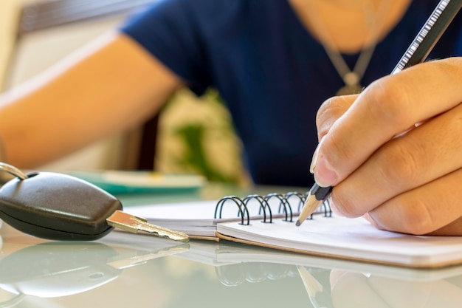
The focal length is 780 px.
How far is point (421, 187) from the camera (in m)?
0.297
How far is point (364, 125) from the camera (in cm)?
28.5
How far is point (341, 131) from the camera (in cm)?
28.8
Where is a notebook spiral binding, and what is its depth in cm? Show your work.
Position in the image: (267, 208)
Edge pixels: (215, 207), (329, 205)
Size in pixels = sqrt((329 - 215)^2 + (207 - 205)^2) = 114 px
True size ≈ 4.9 cm
Distance = focal length * true size / size in pixels = 780 * 4.9 / 114 = 33.5 cm
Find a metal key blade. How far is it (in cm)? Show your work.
Position in the image: (142, 226)
Edge pixels: (108, 217), (188, 238)
Size in pixels = sqrt((188 - 108)^2 + (238 - 217)^2) = 83 px
True size ≈ 3.3 cm
Distance = focal length * true size / size in pixels = 780 * 3.3 / 83 = 31.0 cm
